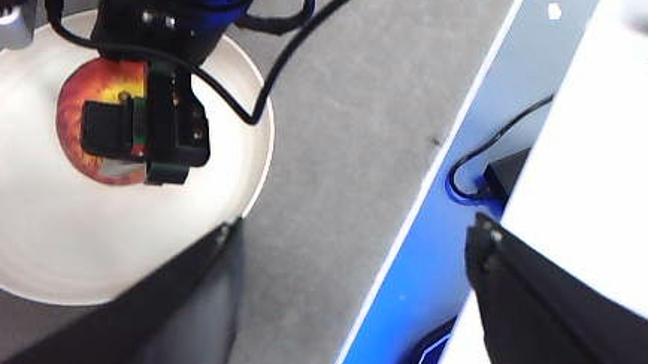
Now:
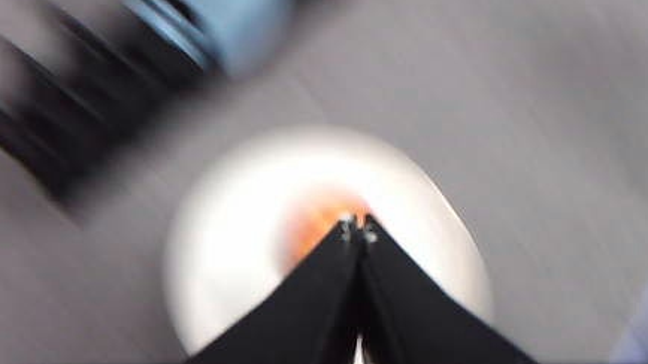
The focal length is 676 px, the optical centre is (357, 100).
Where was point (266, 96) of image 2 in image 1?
out of view
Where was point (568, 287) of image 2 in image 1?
[372, 111]
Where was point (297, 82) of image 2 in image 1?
out of view
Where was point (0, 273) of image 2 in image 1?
out of view
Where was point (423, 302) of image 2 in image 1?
on the gripper
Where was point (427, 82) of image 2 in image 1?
out of view
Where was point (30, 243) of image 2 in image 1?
out of view
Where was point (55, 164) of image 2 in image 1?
out of view
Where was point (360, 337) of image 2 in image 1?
on the gripper
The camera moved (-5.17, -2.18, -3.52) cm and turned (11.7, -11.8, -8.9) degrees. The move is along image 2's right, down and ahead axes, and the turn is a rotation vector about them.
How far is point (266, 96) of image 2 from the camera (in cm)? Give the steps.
Same point in image 1: out of view, so can't triangulate
Depth: about 59.7 cm
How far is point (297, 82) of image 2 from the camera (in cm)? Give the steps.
Same point in image 1: out of view, so can't triangulate
Depth: about 60.7 cm
